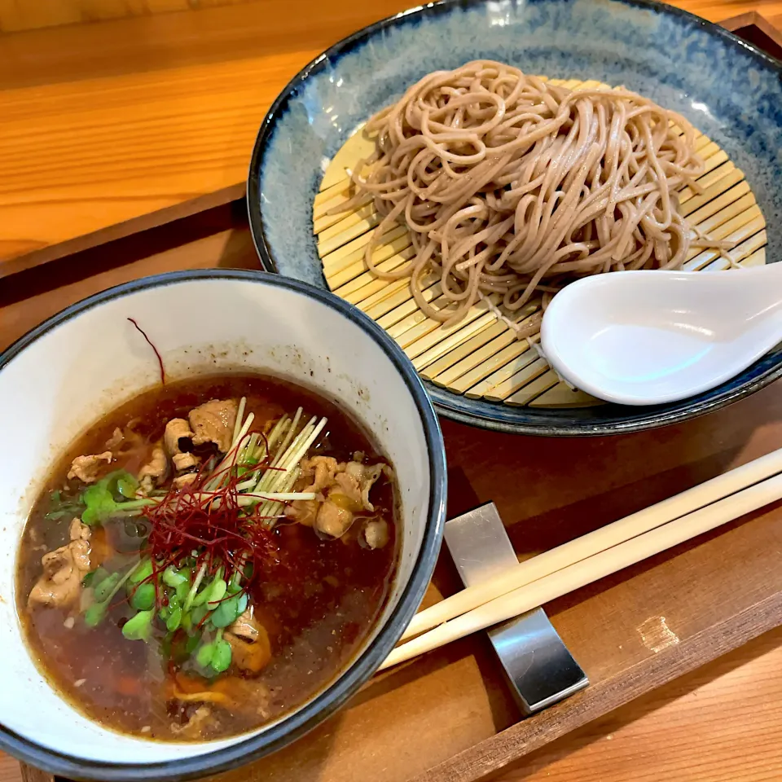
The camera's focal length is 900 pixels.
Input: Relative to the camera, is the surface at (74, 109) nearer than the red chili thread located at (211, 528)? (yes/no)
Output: no
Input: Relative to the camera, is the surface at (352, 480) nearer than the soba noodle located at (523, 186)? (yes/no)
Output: yes
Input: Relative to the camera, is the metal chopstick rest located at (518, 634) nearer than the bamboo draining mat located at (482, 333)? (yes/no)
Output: yes
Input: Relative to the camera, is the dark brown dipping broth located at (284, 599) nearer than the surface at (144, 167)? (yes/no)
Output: yes
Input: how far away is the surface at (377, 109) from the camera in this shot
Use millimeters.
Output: approximately 398 mm
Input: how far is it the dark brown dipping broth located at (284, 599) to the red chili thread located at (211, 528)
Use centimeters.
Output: approximately 3.0 cm
